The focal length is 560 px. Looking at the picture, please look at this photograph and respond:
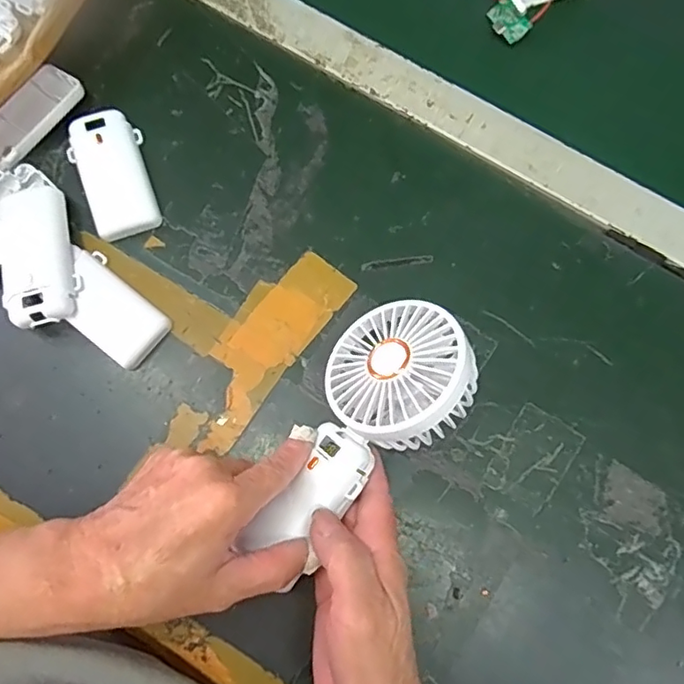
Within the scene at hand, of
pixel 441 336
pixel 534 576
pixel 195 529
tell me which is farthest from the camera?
pixel 534 576

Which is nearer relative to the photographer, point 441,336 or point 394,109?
point 441,336

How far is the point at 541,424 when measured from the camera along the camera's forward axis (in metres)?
0.378

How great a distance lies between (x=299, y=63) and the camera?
1.406 feet

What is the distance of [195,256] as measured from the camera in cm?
39.9

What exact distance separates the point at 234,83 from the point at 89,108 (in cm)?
10.6

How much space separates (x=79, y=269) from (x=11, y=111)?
0.448ft

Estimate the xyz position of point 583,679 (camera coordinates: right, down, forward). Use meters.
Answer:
(0.147, 0.205, 0.341)

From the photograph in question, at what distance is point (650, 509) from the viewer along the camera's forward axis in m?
0.366

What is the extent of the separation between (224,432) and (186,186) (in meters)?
0.179

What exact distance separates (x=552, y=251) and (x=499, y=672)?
280 millimetres

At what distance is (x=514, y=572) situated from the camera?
1.171 feet

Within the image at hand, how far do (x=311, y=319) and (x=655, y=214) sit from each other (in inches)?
10.00

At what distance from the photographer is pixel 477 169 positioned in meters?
0.412

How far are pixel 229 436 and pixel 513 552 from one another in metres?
0.198

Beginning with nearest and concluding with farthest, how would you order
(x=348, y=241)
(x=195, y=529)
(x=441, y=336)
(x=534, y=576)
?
1. (x=195, y=529)
2. (x=441, y=336)
3. (x=534, y=576)
4. (x=348, y=241)

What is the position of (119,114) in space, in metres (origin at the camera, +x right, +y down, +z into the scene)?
(-0.161, -0.165, 0.409)

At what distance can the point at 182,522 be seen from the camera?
261 mm

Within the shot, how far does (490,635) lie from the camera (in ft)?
1.140

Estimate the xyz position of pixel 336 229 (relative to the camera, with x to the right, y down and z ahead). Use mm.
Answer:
(-4, -81, 406)

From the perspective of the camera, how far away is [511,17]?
1.396ft

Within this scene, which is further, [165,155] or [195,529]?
[165,155]
